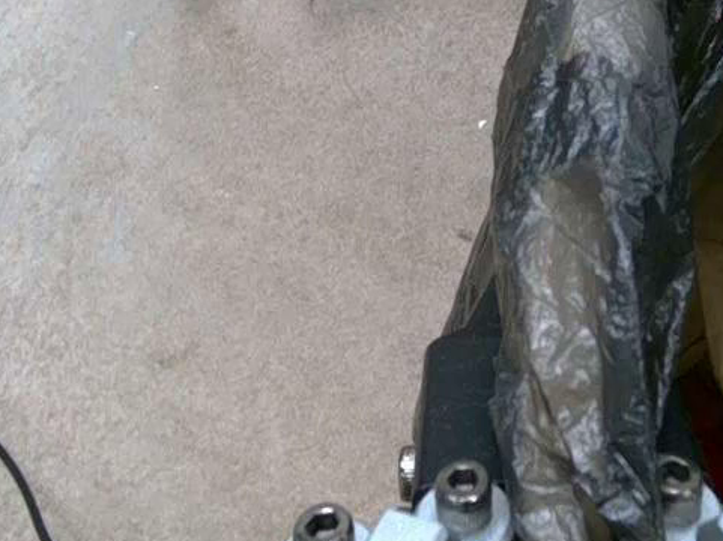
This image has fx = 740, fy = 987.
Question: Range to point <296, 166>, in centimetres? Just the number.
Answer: 64.2

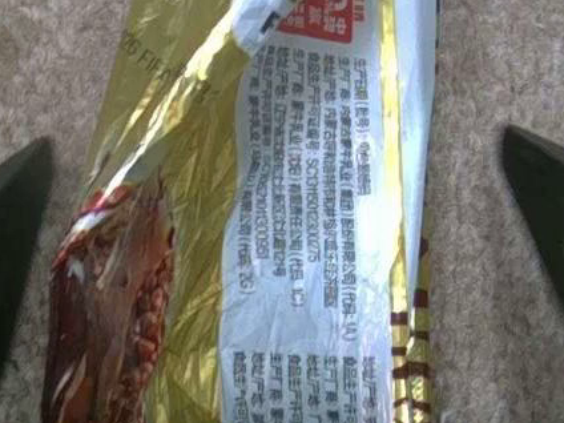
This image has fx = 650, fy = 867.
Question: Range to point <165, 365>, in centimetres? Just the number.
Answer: 11.0

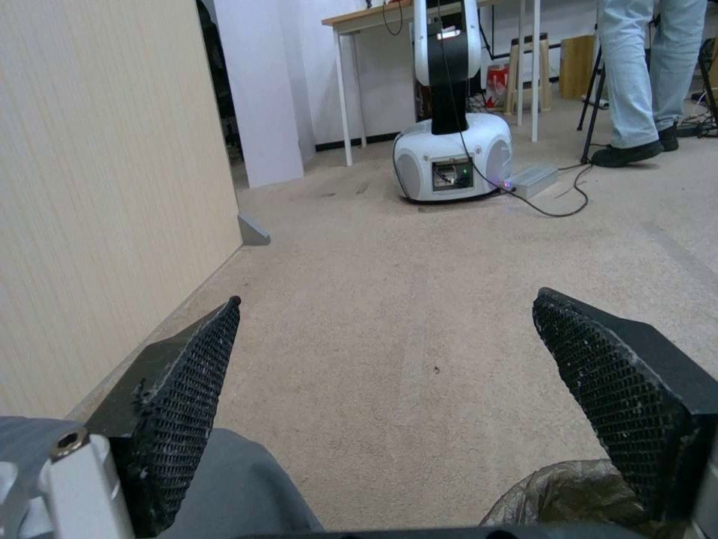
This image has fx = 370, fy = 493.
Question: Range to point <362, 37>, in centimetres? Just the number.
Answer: 273.0

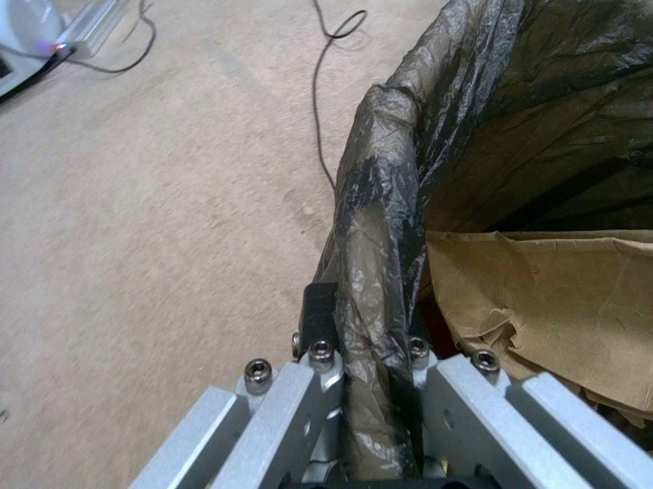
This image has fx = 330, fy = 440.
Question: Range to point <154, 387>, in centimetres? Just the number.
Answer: 53.4

